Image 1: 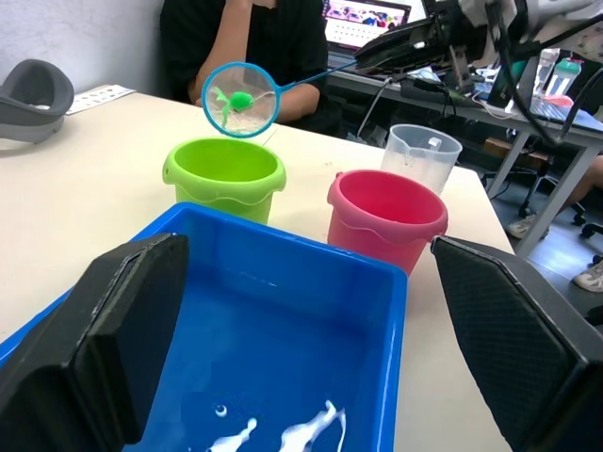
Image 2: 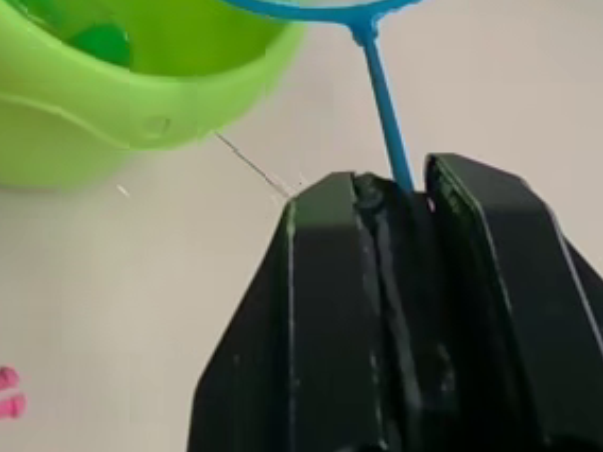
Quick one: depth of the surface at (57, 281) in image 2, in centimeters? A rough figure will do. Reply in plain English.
The depth is 27 centimetres.
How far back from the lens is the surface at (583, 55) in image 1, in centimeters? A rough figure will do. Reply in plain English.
Approximately 36 centimetres.
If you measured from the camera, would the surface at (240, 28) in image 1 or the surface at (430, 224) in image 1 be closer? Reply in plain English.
Looks like the surface at (430, 224) in image 1.
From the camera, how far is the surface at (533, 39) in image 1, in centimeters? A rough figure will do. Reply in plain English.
The depth is 32 centimetres.
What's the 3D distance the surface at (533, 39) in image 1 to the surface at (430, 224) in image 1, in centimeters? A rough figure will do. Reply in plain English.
Approximately 20 centimetres.
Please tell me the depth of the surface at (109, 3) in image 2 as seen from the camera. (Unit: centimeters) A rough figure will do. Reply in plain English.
It's about 29 centimetres away.
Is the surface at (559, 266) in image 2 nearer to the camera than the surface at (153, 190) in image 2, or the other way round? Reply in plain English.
I'd say the surface at (559, 266) in image 2.
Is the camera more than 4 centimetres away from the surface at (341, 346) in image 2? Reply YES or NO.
YES
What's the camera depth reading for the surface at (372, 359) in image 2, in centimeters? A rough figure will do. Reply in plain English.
Estimated at 6 centimetres.
